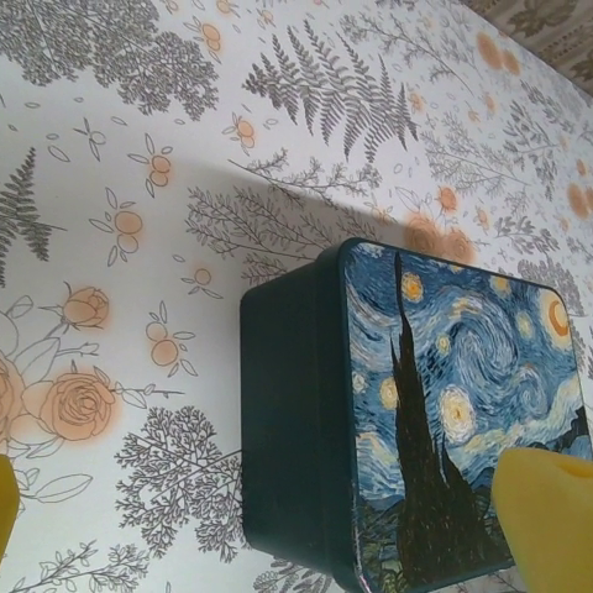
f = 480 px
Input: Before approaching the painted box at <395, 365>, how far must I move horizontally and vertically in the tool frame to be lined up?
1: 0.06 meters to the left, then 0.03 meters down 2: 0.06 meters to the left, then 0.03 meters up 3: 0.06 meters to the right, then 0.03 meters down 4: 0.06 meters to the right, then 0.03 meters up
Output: 3
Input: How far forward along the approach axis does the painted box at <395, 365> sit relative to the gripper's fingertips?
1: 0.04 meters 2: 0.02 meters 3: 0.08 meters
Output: 3
